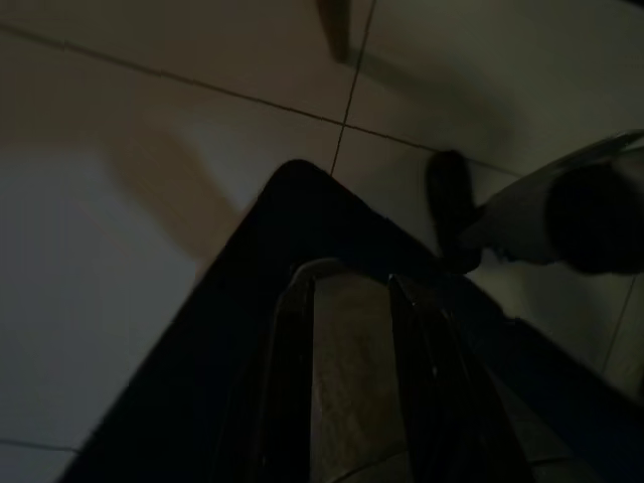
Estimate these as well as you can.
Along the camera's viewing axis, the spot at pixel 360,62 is 59.3 centimeters out.
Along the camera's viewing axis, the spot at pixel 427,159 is 63.4 centimeters out.
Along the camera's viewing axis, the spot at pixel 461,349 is 7.9 centimeters out.
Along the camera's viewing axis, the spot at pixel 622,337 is 75.7 centimeters out.
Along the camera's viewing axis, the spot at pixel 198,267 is 59.3 centimeters out.
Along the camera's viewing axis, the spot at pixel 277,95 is 58.7 centimeters out.
